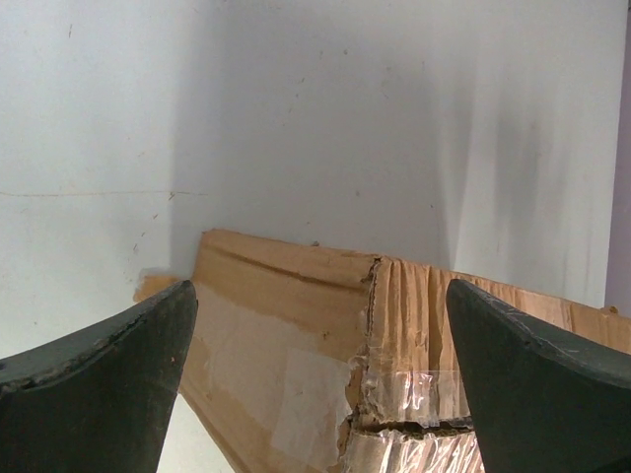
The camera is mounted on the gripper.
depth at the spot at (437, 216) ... 48.8 centimeters
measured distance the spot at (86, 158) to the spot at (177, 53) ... 10.5 centimeters
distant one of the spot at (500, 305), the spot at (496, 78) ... the spot at (496, 78)
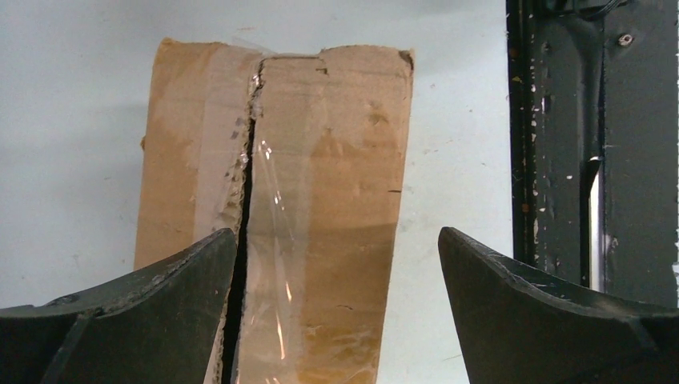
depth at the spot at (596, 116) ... 31.9 centimeters
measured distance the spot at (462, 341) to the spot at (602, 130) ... 30.0 centimeters
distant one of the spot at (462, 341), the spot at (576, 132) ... the spot at (576, 132)
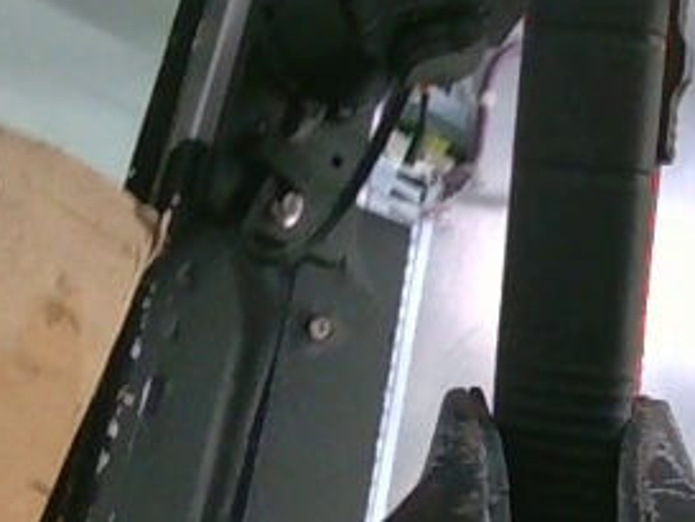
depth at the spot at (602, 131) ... 11.9 centimeters
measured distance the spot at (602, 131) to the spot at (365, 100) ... 40.6 centimeters
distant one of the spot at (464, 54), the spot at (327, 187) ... the spot at (327, 187)
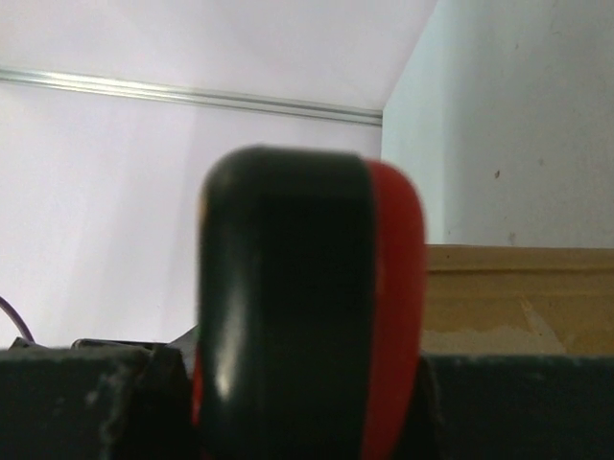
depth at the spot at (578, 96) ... 30.7 centimeters
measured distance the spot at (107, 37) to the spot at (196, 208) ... 38.9 centimeters
